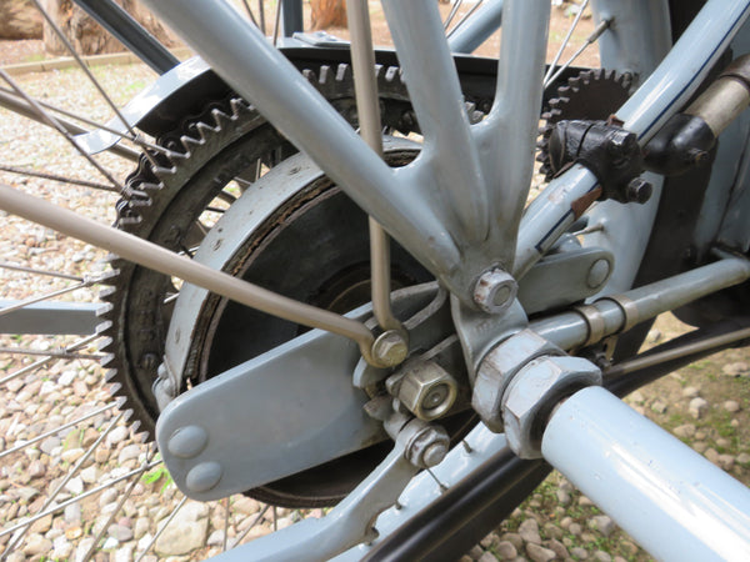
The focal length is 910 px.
The z-distance from the camera to the metal sprocket at pixel (181, 211) is 42.7 centimetres.
In this image, the depth of the hexagonal nut at pixel (504, 374) is roughly 39.0 centimetres.
